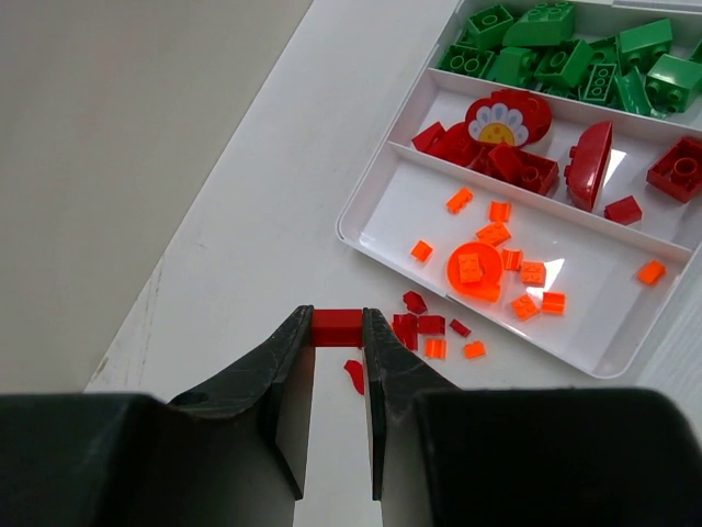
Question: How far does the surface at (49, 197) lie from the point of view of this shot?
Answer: Close to 47.5 centimeters.

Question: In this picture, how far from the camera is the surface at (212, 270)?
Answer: It's about 55.2 centimeters away.

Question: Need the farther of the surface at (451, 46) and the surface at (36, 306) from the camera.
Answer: My answer is the surface at (36, 306).

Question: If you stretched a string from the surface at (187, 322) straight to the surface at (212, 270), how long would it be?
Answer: Best guess: 7.4 centimeters.

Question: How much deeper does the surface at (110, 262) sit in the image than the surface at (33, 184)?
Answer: Estimated 10.3 centimeters.

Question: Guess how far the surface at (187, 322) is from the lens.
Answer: Somewhere near 55.1 centimeters.

